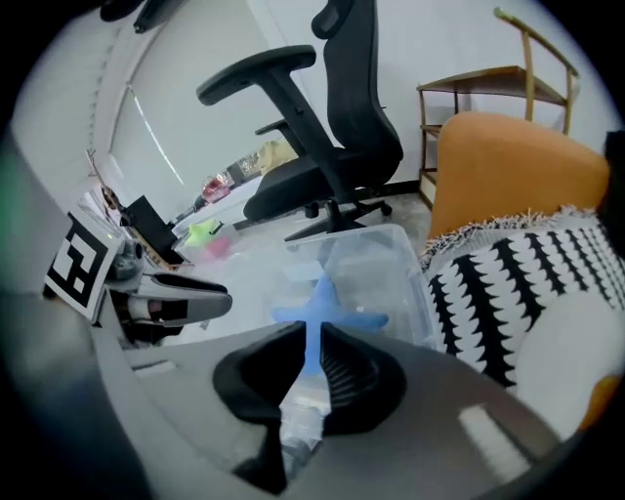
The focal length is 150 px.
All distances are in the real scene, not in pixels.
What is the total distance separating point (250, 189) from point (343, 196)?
1.059 meters

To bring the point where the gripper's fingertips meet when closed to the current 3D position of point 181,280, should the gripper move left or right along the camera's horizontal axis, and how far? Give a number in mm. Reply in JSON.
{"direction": "left", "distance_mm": 159}

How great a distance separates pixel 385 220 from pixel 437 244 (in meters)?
0.679

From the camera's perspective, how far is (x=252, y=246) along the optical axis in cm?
122.9

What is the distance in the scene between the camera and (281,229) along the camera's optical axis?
123.6 centimetres

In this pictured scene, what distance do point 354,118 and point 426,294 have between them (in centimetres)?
55.5

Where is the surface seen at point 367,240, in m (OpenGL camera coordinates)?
(0.149, 0.024, -0.379)

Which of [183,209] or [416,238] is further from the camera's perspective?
[183,209]

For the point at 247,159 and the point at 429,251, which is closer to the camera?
the point at 429,251

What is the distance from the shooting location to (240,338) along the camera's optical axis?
7.0 cm

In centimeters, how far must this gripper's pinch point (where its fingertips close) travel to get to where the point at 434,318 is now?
22.6

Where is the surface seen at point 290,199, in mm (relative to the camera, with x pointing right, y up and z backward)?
(-58, 141, -404)

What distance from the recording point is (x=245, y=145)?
104.0 cm

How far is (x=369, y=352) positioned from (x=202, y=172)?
6.335 ft

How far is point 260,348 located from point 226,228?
147.6cm

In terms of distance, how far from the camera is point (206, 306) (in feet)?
0.379

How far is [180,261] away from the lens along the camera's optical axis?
1.632 meters

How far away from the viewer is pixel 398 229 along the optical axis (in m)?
0.335

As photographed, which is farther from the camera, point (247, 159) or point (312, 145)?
point (247, 159)

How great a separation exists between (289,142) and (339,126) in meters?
0.272

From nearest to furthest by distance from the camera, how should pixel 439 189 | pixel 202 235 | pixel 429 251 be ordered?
pixel 439 189 → pixel 429 251 → pixel 202 235

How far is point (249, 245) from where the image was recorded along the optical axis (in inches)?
49.62

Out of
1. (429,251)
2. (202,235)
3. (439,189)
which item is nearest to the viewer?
(439,189)

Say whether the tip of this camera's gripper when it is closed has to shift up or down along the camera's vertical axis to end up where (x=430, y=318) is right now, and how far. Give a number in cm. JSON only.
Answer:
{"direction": "down", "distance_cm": 6.2}

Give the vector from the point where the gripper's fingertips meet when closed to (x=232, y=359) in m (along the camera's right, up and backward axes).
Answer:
(-0.025, 0.008, 0.058)

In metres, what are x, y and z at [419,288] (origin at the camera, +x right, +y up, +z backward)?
(0.206, -0.074, -0.242)

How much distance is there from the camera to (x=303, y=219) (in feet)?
3.992
